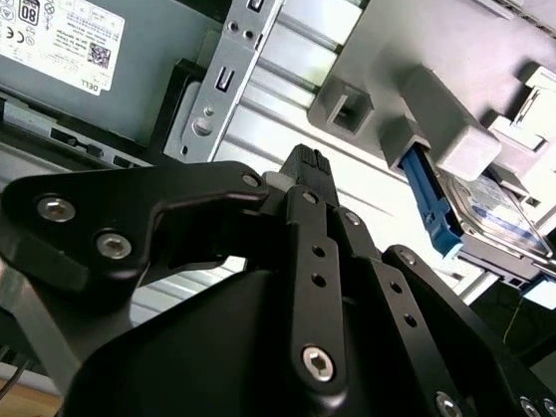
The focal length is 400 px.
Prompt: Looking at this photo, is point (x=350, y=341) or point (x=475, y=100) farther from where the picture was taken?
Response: point (x=475, y=100)

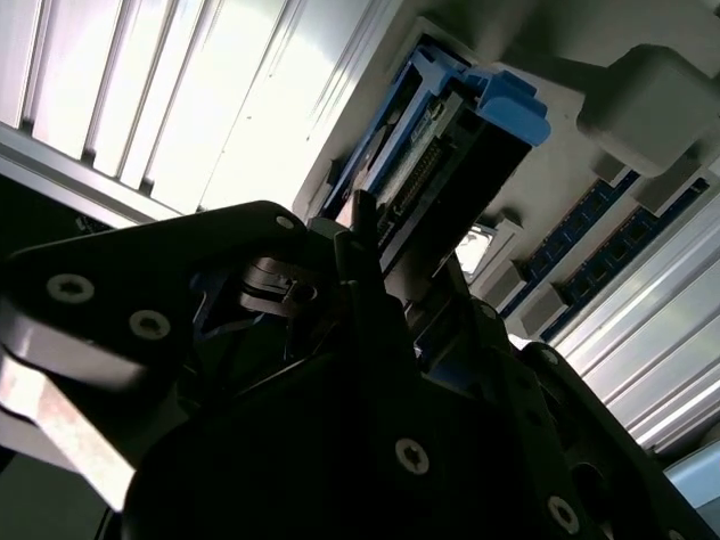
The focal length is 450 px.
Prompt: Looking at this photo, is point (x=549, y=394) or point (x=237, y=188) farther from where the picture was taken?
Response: point (x=237, y=188)

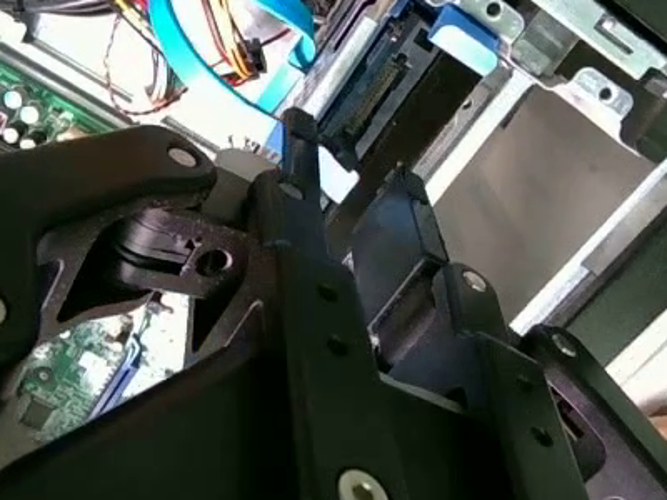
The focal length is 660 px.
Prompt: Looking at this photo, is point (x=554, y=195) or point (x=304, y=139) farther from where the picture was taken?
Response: point (x=554, y=195)

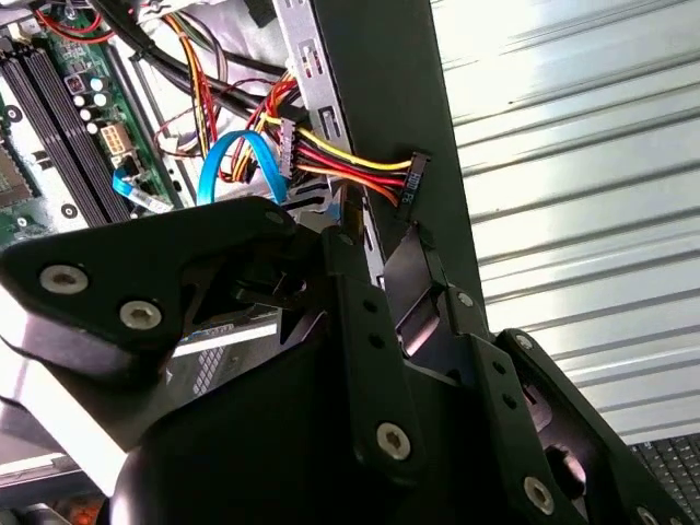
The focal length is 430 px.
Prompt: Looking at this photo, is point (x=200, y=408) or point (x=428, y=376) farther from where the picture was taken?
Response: point (x=428, y=376)

